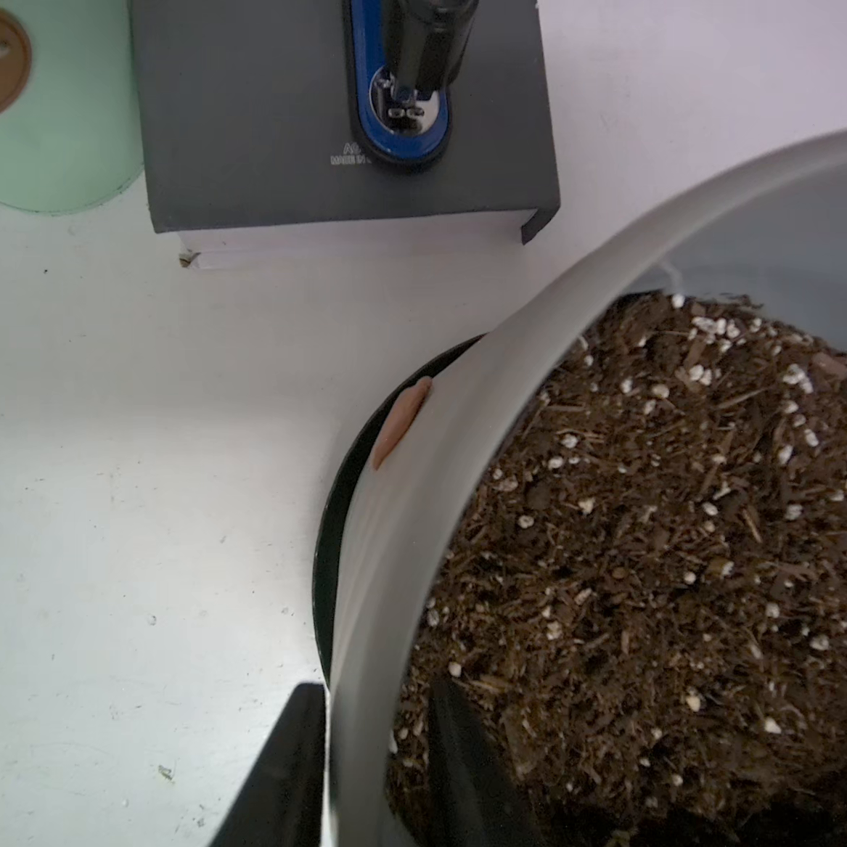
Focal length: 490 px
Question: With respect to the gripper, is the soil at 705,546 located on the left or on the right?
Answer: right

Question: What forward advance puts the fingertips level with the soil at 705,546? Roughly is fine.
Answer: 0.05 metres

